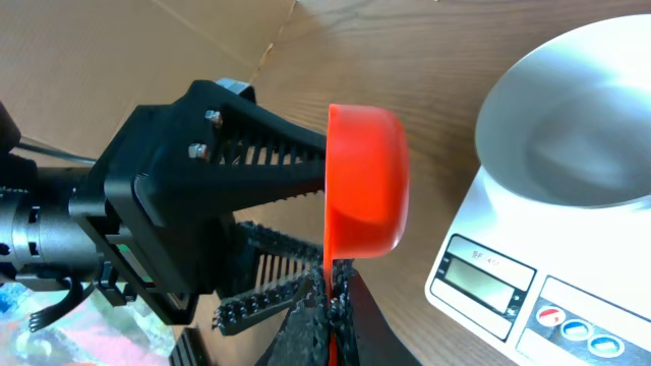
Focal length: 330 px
The display measures 2 cm across.
The overall length of the display works out to 5 cm.
The image puts the display at a depth of 25 cm.
